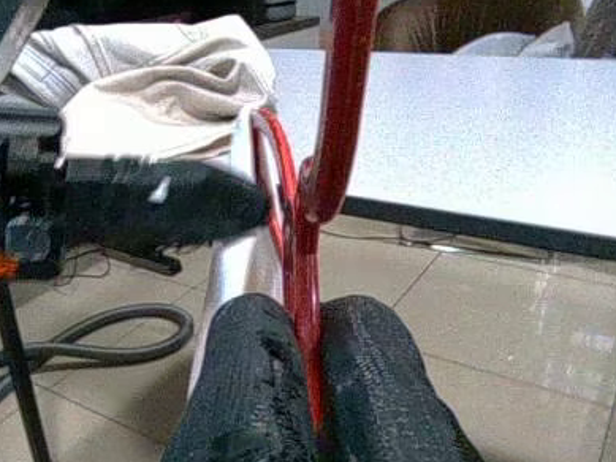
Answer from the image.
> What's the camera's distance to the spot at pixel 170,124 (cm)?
69.1 cm
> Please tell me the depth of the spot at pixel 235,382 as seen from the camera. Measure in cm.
6.6 cm
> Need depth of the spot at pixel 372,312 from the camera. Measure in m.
0.089 m
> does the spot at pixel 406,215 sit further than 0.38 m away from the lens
yep
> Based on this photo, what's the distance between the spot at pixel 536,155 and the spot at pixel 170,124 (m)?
0.371 m
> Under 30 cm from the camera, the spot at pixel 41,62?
nope
